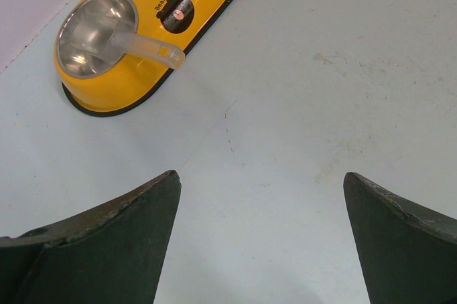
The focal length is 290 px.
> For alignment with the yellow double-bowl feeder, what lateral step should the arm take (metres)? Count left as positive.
+0.170
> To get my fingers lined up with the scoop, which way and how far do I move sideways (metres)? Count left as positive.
+0.243
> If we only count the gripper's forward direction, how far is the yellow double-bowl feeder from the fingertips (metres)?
0.291
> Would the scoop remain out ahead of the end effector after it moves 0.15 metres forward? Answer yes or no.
Yes
